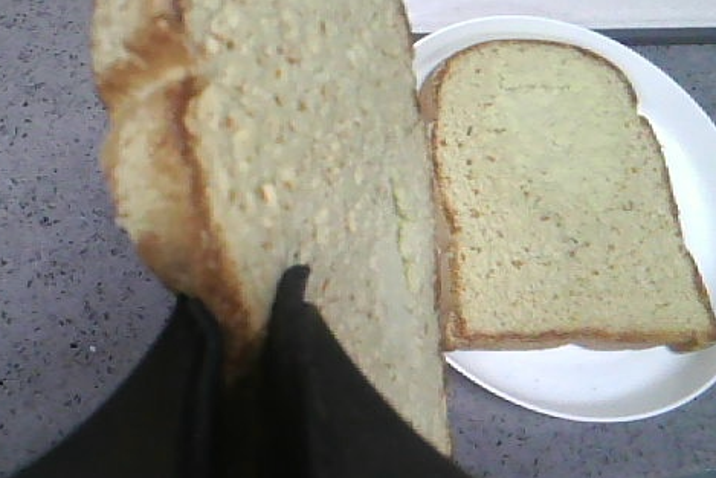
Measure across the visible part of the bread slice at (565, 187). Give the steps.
True size ≈ 13.2 cm
Edges: (552, 43), (581, 344)
Apparent size = sqrt((581 - 552)^2 + (344 - 43)^2) = 302 px
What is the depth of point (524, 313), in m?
0.285
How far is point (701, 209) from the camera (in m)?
0.336
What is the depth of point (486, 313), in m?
0.280
